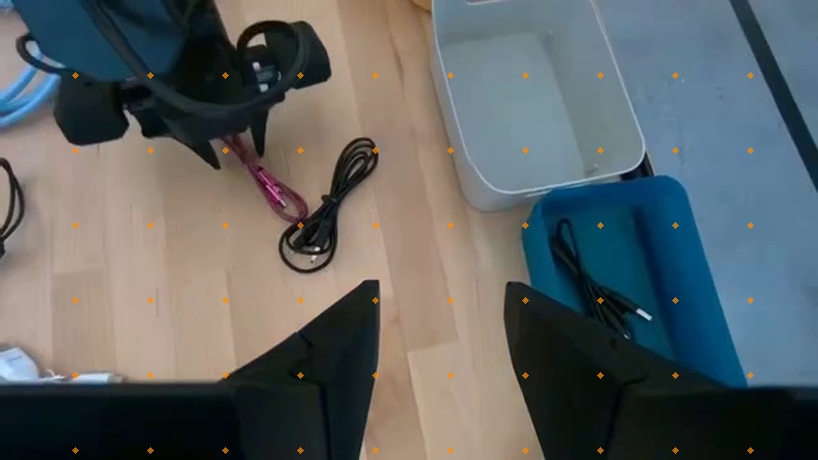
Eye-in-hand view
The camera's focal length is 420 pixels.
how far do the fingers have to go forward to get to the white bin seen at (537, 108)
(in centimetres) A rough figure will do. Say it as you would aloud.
thirty-three centimetres
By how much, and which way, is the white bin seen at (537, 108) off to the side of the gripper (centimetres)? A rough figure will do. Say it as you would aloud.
right: twelve centimetres
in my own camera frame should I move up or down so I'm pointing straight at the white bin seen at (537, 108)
up
